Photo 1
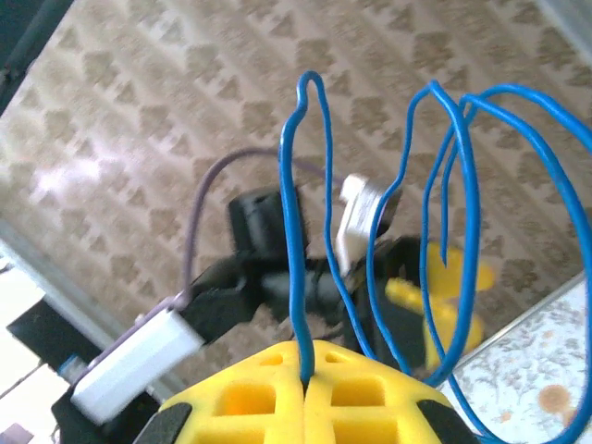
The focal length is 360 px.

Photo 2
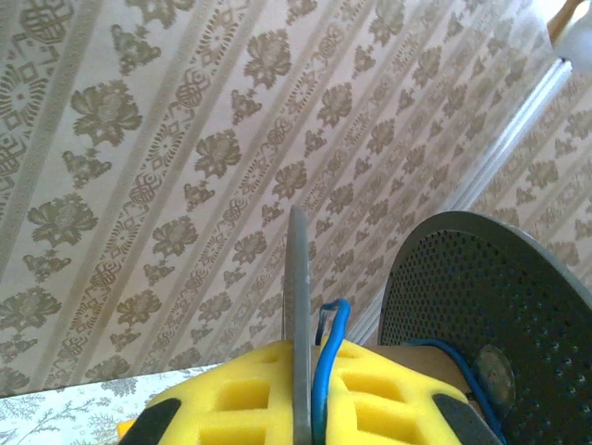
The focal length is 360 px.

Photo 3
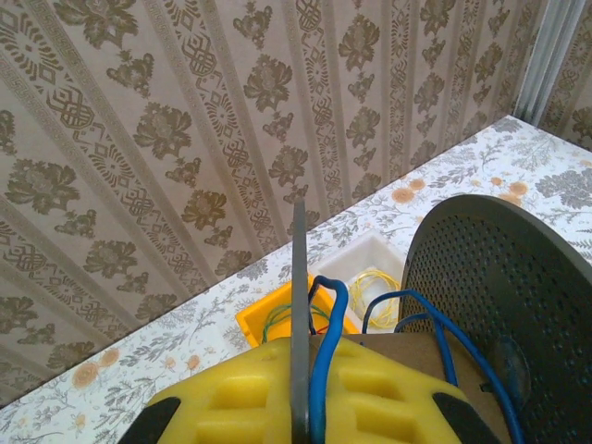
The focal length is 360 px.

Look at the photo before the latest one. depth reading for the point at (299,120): 52 cm
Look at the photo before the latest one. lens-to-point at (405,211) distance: 86 cm
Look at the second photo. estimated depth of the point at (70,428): 50 cm
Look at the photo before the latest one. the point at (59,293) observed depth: 45 cm
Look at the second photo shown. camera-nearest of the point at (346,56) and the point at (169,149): The point at (169,149)
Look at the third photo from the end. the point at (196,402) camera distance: 6 cm
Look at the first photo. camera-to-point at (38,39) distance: 246 cm
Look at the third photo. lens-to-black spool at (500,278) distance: 11 cm
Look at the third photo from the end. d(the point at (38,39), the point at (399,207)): 294 cm
